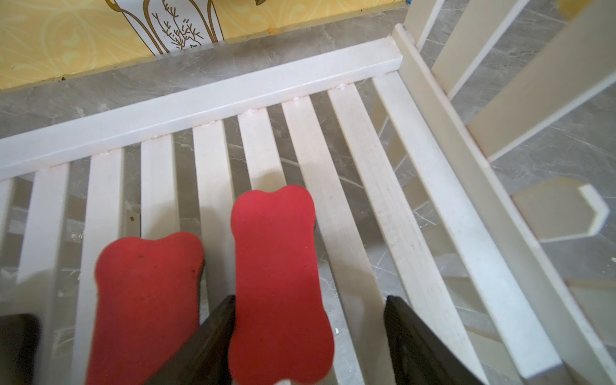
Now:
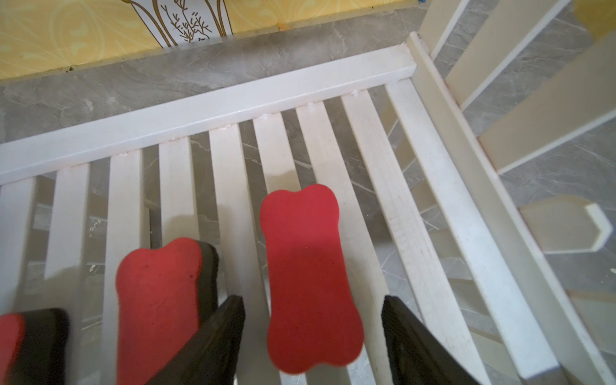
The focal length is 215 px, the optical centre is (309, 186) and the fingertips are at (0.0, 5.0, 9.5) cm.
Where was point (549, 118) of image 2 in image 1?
[535, 98]
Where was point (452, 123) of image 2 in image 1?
[440, 112]
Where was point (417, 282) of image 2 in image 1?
[408, 277]
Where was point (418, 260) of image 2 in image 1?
[409, 254]
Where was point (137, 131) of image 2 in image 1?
[118, 129]
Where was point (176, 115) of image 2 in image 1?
[158, 112]
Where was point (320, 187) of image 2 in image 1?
[296, 187]
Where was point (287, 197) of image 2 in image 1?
[260, 197]
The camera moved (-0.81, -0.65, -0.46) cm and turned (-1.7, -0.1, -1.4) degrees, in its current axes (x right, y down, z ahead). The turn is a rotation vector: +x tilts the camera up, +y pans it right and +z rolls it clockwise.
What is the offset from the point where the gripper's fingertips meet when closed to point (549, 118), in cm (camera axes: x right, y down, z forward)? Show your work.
Same point in image 1: (535, 98)
Lens distortion: small
With the camera's turn undone = (535, 98) rotated by (1.7, 0.1, 1.4) degrees = (541, 96)
Shift in y = 96 - 118 = -22 px
Pixels from centre = 96 - 186 = -90 px
Depth = (focal length × move down - pixels from centre × move ahead) / shift = (215 × (-0.65) - (-90) × (-0.46)) / (-22) = (-139.75 - 41.4) / (-22) = -181.15 / (-22) = 8.2 cm
Right of the camera = (x - centre x) × depth / focal length = (549 - 309) × 8.2 / 215 = 9.2 cm
Down from the camera = (y - centre y) × depth / focal length = (118 - 186) × 8.2 / 215 = -2.6 cm
From the fingertips = (right, down, depth) - fingertips = (9.2, -2.6, 8.2) - (0.0, 5.0, 9.5) = (9.2, -7.6, -1.3) cm
If I closed now, would that point be between the fingertips? no
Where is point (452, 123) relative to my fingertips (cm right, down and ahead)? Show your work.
Same point in image 1: (440, 112)
Lens distortion: small, but non-square pixels can throw off triangulation
Depth by eye ≈ 12.8 cm
Right of the camera ≈ 8.5 cm
Down from the camera ≈ -3.6 cm
From the fingertips = (right, down, depth) - fingertips = (8.5, -3.6, 12.8) - (0.0, 5.0, 9.5) = (8.5, -8.6, 3.3) cm
If I closed now, would that point be between the fingertips? no
